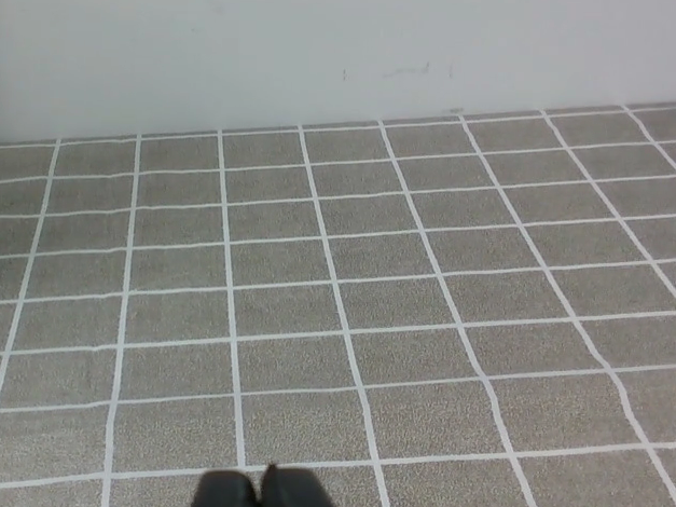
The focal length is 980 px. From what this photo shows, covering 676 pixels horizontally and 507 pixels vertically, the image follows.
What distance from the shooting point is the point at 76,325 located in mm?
477

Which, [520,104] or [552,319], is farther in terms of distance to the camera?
[520,104]

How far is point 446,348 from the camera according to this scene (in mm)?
469

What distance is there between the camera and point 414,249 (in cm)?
54.1

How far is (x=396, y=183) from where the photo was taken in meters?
0.605

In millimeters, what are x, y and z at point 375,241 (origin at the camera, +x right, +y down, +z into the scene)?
(21, -7, 547)

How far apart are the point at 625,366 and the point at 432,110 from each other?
0.258 meters

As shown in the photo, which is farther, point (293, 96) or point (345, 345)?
point (293, 96)

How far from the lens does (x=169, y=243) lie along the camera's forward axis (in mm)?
543

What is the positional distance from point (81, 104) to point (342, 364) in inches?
11.10

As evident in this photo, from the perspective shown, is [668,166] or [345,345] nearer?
[345,345]

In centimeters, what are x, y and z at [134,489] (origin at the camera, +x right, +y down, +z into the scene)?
(-8.1, 9.5, 38.4)

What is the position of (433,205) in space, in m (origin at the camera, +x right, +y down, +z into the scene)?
(0.055, -0.028, 0.582)

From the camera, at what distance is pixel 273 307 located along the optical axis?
493 millimetres

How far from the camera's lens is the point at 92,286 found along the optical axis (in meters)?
0.506

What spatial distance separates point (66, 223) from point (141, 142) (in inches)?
4.32

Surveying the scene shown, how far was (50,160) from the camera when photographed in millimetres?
629

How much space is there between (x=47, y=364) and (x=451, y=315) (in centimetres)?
19.8

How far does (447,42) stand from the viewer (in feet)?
2.085

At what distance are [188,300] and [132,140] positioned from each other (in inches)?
7.70

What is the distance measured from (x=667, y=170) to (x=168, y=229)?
30.3 cm
